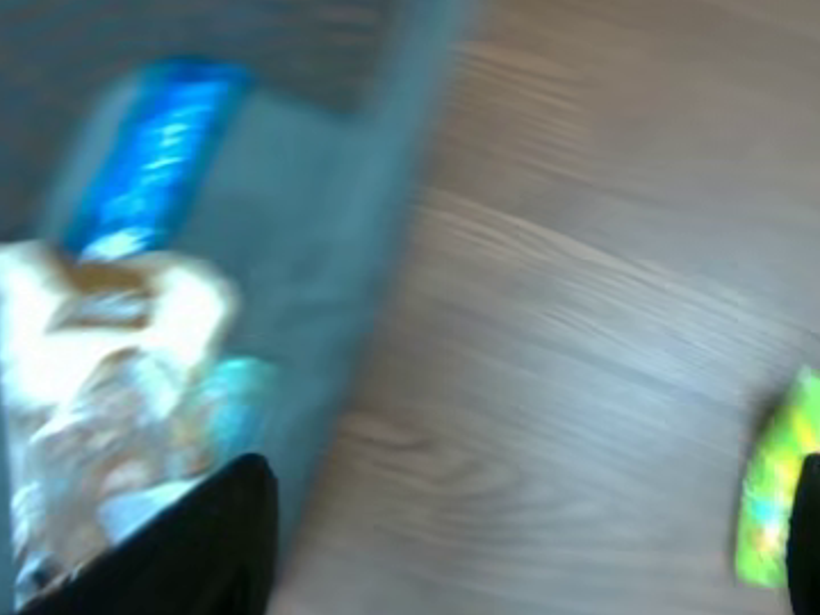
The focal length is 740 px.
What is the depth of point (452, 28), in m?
0.252
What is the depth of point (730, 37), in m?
0.558
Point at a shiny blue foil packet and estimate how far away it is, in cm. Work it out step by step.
Position in the image: (192, 87)
Edges: (105, 258), (206, 59)
Span in the image = √((206 − 105)² + (258 − 59)²) = 223 px
True span ≈ 14.3 cm
Distance from the camera = focal length × true span ÷ span in the image = 740 × 14.3 ÷ 223 = 47.5 cm
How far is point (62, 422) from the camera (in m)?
0.420
